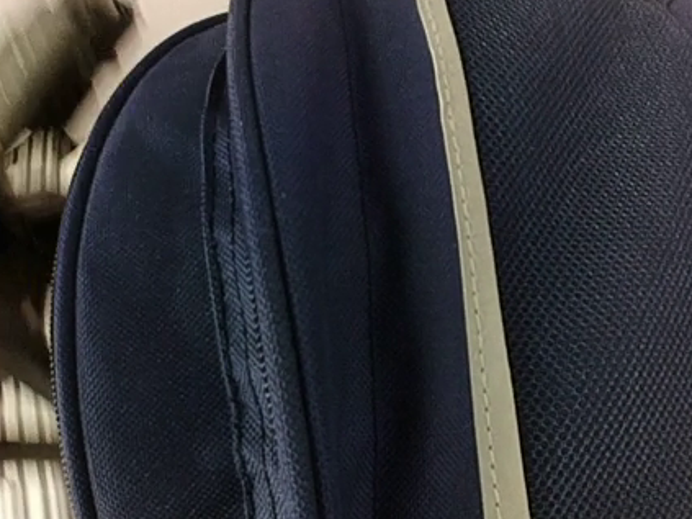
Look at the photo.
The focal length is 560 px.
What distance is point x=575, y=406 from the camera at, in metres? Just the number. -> 0.12
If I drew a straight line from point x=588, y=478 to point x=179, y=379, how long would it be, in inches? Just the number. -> 4
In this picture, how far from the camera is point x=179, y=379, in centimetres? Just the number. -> 11
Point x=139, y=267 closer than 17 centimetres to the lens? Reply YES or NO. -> YES
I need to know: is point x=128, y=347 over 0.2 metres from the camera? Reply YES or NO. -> NO
